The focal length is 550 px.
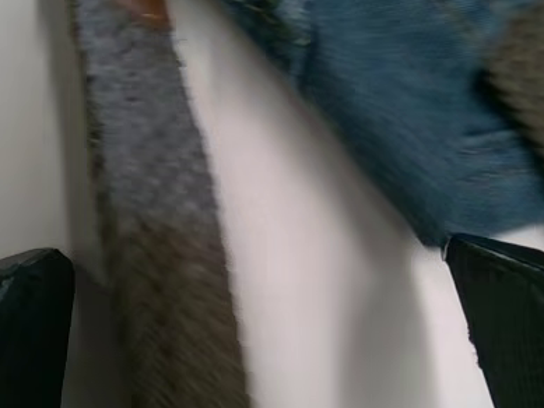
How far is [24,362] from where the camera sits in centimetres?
7.1

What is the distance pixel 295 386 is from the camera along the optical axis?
103mm

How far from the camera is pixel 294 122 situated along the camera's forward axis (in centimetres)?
11.5

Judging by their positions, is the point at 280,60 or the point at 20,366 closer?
the point at 20,366

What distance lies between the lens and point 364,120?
0.106 m

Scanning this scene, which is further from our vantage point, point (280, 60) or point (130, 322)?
point (280, 60)

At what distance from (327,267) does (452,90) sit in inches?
1.78

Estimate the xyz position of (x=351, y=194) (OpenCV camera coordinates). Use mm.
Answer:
(16, -2, 115)

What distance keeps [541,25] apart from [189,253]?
93 mm

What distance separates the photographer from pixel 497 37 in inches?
4.68

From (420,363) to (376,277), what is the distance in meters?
0.019

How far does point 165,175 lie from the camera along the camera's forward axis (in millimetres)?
84

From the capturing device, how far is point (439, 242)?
109 millimetres

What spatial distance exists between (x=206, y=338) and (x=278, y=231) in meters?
0.036

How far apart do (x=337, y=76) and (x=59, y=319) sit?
0.066m

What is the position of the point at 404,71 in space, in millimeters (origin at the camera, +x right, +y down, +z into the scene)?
(26, -26, 112)

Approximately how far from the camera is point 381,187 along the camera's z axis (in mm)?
112

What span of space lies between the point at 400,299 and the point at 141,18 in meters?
0.073

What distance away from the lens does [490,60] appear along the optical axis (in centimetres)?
11.8

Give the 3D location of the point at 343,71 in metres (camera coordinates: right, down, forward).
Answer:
(0.013, -0.025, 0.105)

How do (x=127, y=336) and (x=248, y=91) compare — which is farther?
(x=248, y=91)
